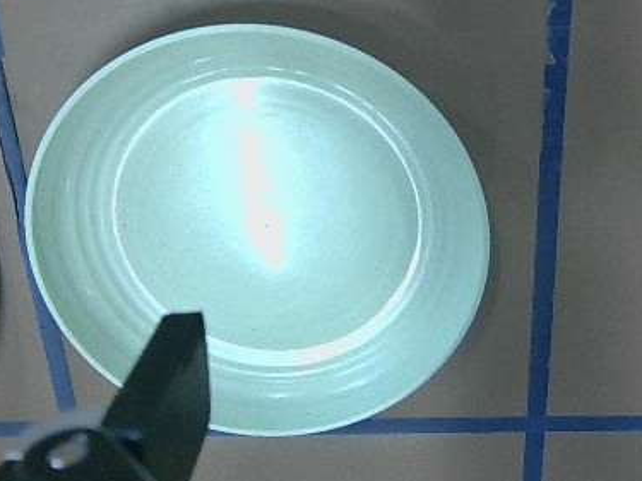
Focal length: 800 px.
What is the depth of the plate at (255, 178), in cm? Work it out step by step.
Actual span ≈ 19.5 cm
Opposite edges: (46, 130), (470, 323)
Apparent span = √((470 - 46)² + (323 - 130)²) = 466 px
Distance = focal length × actual span / apparent span = 800 × 19.5 / 466 = 33.5 cm
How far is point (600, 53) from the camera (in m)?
0.331
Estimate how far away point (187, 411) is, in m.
0.129
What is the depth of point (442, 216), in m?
0.346
